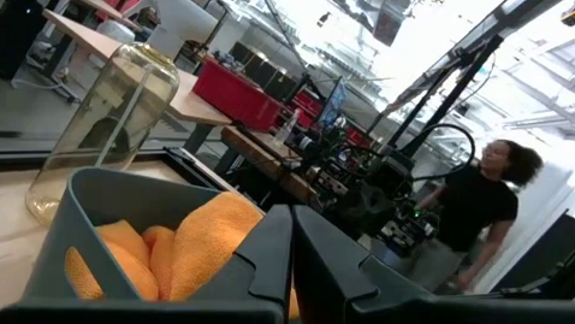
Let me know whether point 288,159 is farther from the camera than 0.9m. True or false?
True.

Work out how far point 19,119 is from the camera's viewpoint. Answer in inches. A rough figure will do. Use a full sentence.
Relative to the camera, point 19,119 sits at a depth of 100in.

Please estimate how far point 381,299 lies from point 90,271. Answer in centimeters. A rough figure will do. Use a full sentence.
From point 381,299 to point 90,271 it is 22cm.

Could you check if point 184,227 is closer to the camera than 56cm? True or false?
True.

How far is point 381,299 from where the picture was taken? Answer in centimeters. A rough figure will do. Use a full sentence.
Point 381,299 appears at a camera distance of 6cm.

